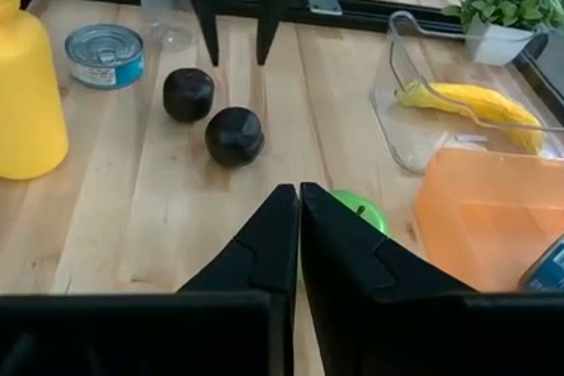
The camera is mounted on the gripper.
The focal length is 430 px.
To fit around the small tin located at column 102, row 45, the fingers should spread 77 mm.
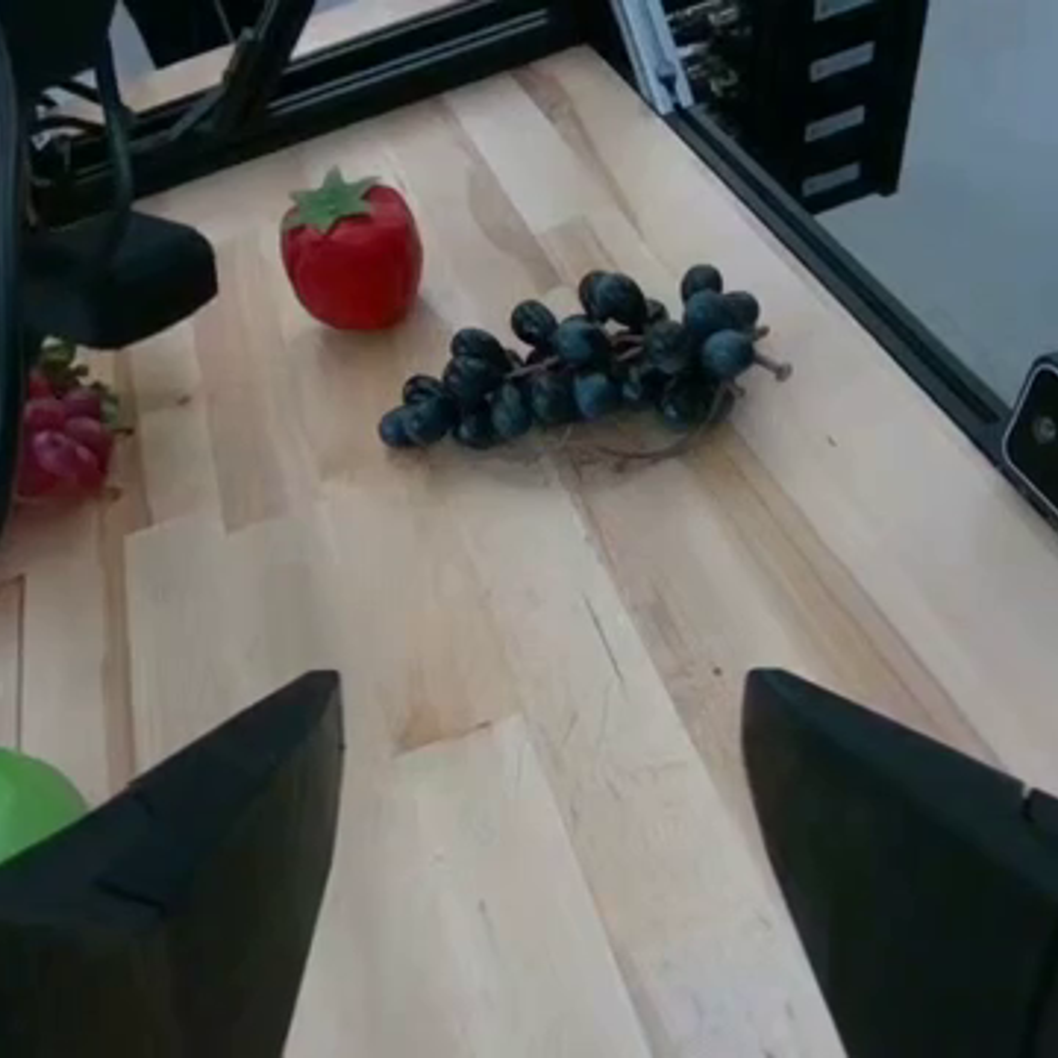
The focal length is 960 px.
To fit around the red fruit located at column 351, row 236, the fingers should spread 61 mm.
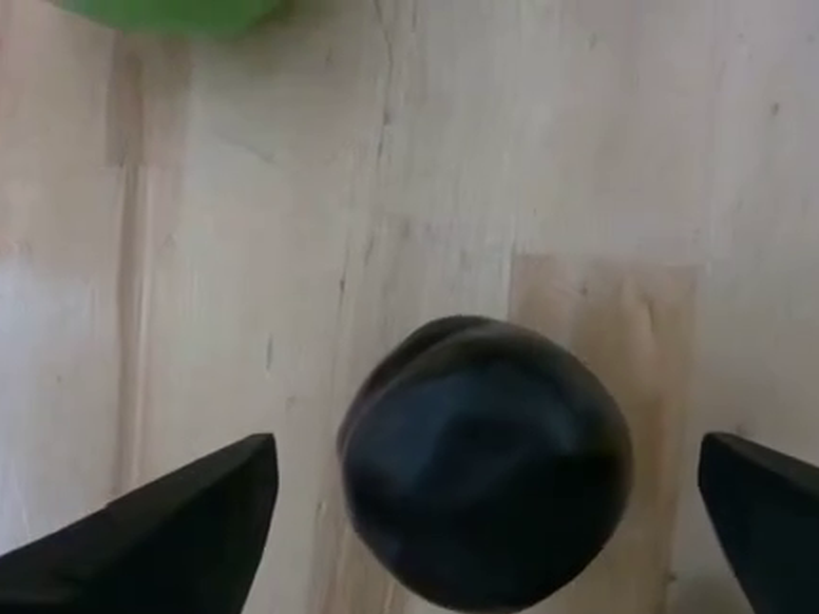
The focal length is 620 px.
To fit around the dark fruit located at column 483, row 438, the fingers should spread 52 mm.
